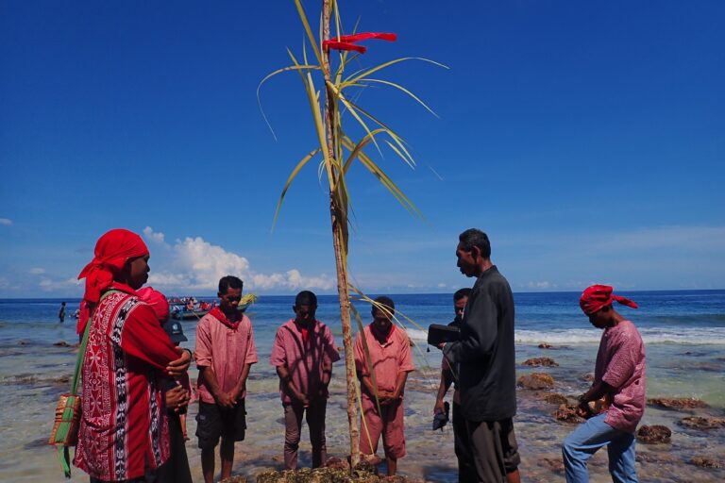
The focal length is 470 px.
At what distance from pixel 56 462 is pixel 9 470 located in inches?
16.2

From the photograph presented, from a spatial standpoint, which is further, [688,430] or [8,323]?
[8,323]

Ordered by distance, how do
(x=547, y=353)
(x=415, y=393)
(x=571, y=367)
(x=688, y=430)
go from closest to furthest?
1. (x=688, y=430)
2. (x=415, y=393)
3. (x=571, y=367)
4. (x=547, y=353)

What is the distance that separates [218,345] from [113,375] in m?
1.86

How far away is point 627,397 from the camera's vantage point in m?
2.96

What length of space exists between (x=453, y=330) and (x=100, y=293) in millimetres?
2138

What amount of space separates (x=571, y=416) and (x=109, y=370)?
6.77m

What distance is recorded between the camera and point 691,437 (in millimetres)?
5938

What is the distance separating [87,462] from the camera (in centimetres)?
211

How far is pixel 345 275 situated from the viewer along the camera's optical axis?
7.63ft

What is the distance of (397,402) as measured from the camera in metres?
4.18

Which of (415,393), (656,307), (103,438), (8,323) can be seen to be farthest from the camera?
(656,307)

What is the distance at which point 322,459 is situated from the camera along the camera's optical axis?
164 inches

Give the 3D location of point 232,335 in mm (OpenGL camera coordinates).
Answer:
(-1095, -792, -3963)

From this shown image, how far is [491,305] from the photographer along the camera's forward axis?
2.80 metres

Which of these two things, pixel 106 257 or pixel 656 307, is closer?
pixel 106 257

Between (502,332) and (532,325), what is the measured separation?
2780cm

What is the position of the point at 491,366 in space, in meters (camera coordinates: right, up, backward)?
(0.78, -0.76, -2.84)

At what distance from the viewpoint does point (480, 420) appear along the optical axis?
2.83m

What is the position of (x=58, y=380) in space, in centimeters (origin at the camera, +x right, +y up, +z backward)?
(-668, -306, -1031)

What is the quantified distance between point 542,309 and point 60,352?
40.3 meters

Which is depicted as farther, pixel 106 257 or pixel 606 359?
pixel 606 359

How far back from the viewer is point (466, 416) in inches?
114
